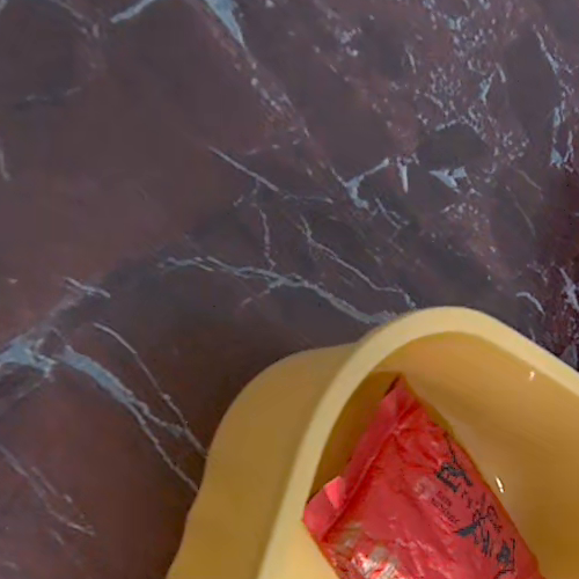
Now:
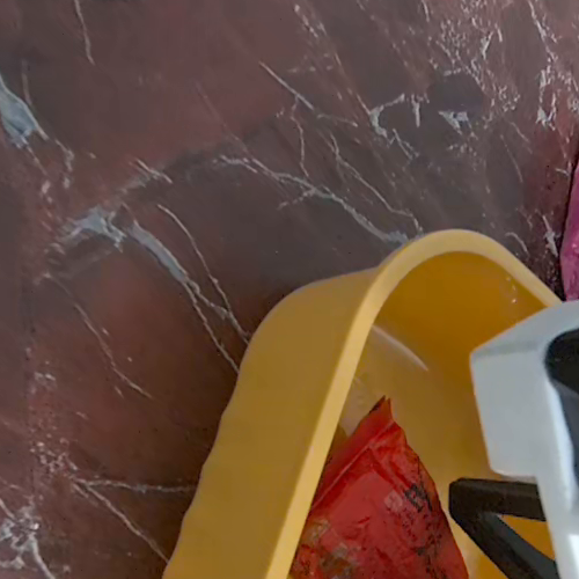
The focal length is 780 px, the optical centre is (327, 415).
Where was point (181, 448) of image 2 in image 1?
out of view
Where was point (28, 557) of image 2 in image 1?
out of view
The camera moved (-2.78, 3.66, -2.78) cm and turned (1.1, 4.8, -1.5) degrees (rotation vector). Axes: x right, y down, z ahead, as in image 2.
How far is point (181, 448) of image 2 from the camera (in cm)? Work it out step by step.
Same point in image 1: out of view, so can't triangulate
Estimated depth: about 23.5 cm
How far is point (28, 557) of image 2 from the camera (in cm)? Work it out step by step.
Same point in image 1: out of view, so can't triangulate
Estimated depth: about 20.7 cm
